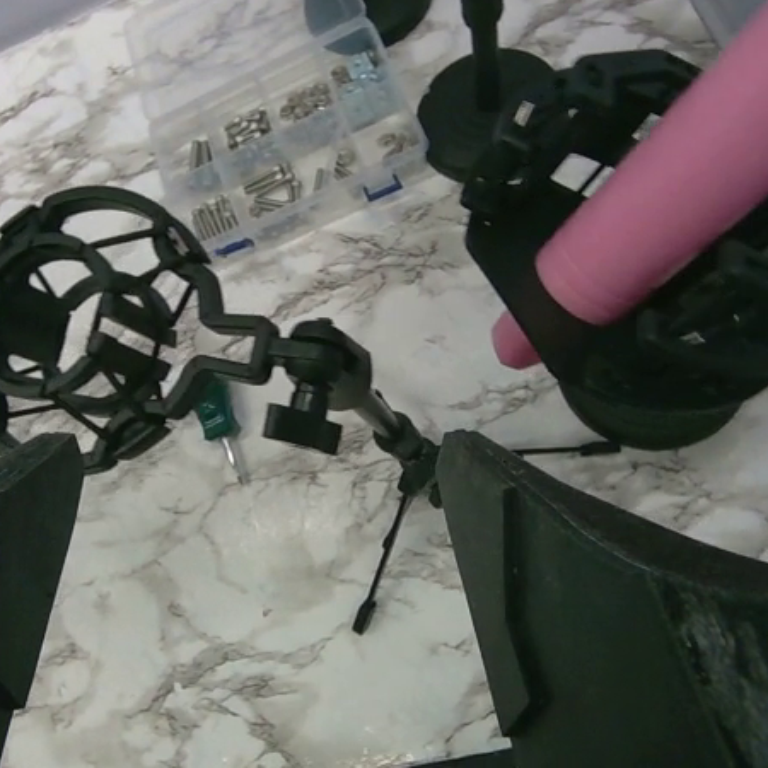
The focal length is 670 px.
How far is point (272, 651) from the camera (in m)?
0.451
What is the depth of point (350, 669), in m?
0.432
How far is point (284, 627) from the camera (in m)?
0.452
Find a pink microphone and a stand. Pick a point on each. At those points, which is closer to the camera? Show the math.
Pink microphone: at (746, 127), depth ≈ 15.4 cm
Stand: at (461, 106), depth ≈ 49.3 cm
Compare the depths: 15.4 < 49.3
Answer: pink microphone
